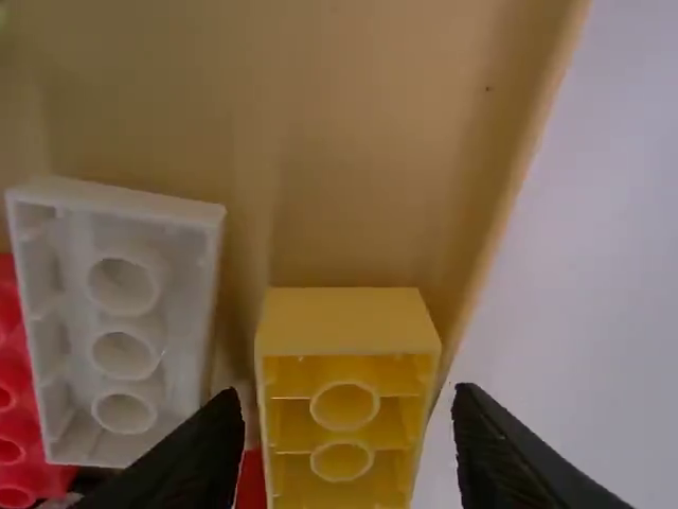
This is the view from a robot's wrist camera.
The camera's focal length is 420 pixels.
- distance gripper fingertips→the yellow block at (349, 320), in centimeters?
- 3.0 centimeters.
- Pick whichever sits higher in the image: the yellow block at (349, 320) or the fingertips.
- The yellow block at (349, 320).
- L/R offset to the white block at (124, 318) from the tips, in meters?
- Left by 0.044 meters.
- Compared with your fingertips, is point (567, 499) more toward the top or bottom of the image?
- Bottom.
